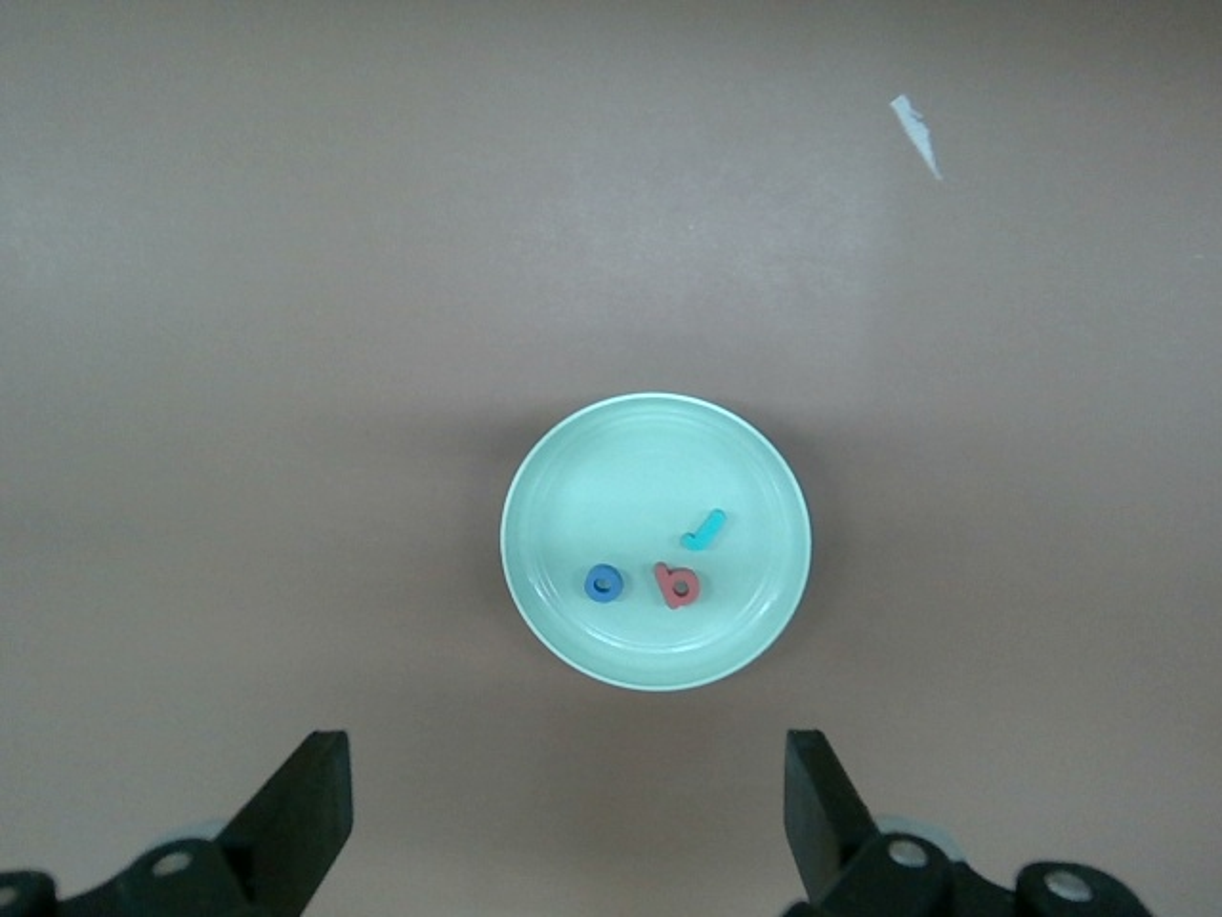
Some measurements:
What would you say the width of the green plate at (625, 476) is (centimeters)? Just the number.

19.8

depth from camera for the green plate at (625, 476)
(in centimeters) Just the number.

48.8

